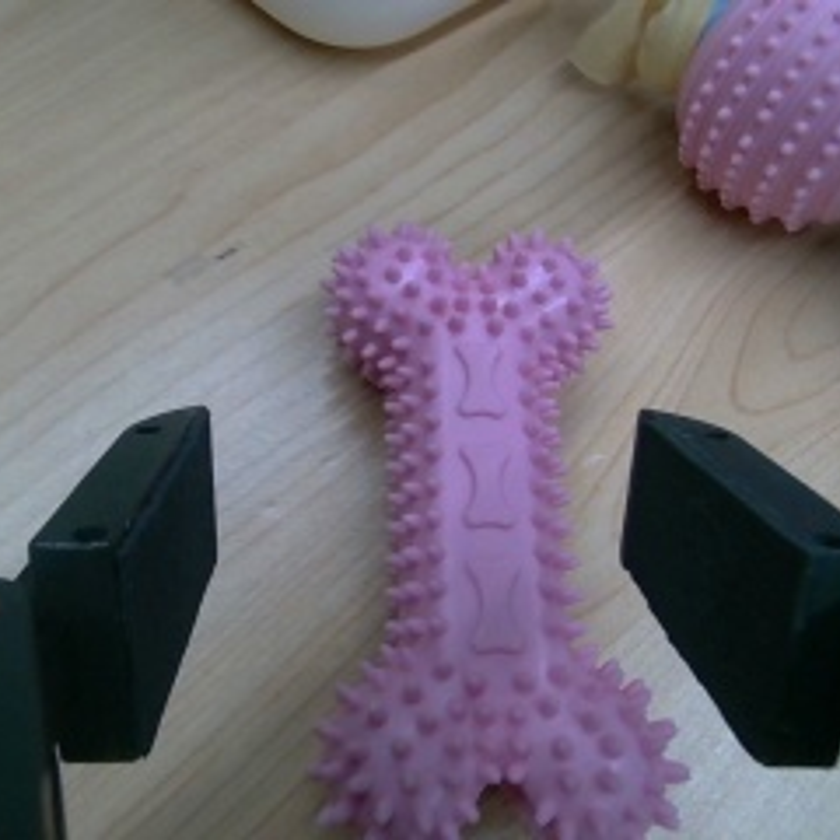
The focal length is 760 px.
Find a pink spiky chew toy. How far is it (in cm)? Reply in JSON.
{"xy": [481, 708], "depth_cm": 11.5}
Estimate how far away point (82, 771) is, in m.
0.135
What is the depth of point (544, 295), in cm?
14.7
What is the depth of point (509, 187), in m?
0.195
